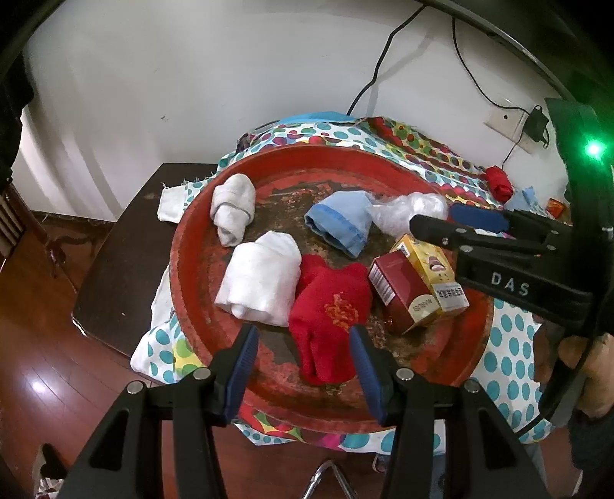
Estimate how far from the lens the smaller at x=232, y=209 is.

21.5 centimetres

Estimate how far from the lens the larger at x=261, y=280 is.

16.7 centimetres

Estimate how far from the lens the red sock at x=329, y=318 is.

14.6 centimetres

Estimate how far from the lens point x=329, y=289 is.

16.3 centimetres

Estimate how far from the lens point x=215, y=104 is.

40.5 centimetres

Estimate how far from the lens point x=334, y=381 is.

14.6 centimetres

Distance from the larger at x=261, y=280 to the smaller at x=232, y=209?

8.9 centimetres

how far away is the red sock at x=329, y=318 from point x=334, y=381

4.5 centimetres

